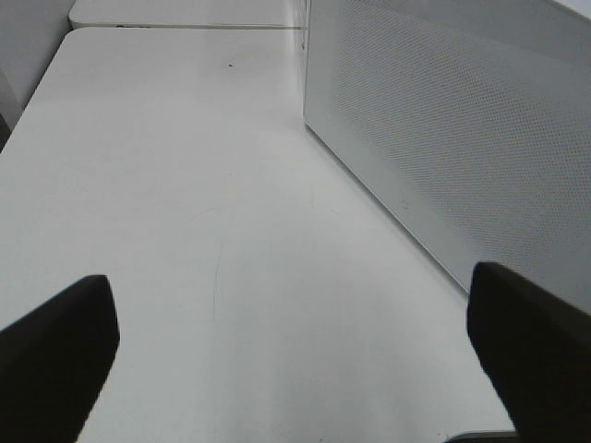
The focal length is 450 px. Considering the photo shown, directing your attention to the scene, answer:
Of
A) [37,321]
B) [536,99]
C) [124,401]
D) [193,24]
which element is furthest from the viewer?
[193,24]

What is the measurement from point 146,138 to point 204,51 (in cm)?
19.7

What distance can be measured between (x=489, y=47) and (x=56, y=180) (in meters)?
0.43

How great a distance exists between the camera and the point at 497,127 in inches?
12.00

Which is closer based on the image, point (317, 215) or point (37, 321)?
point (37, 321)

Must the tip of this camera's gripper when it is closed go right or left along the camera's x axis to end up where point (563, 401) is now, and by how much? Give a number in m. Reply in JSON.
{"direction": "right", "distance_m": 0.050}

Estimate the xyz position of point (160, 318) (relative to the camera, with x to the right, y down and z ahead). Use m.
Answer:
(-0.112, 0.098, 0.382)

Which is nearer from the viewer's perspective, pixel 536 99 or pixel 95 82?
pixel 536 99

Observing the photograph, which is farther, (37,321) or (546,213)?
(546,213)

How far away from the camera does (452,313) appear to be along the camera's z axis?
0.39 metres

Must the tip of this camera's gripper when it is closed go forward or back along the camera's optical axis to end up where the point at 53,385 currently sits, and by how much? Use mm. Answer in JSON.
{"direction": "back", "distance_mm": 28}

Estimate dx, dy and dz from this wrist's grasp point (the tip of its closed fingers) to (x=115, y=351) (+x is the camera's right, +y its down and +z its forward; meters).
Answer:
(-0.047, 0.008, 0.002)

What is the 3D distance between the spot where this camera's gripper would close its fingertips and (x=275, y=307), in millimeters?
277

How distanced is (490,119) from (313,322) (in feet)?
0.68

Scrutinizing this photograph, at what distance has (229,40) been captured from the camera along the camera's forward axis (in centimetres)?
68.0

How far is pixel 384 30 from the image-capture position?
36.5 centimetres

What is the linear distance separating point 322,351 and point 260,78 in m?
0.39

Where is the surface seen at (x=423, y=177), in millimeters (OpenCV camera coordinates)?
(111, -20, 390)

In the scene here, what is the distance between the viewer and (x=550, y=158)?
0.28 meters

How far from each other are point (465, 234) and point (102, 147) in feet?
1.30

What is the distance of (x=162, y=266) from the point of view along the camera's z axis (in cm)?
41.6

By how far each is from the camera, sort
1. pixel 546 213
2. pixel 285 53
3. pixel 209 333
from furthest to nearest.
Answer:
pixel 285 53, pixel 209 333, pixel 546 213

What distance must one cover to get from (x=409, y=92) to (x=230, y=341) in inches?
9.72

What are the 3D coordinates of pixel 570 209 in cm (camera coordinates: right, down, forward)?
(16.8, 0.5, 27.9)

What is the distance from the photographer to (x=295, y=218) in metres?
0.46

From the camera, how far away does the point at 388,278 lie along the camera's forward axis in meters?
0.41

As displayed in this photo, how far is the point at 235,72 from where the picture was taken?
0.63 m
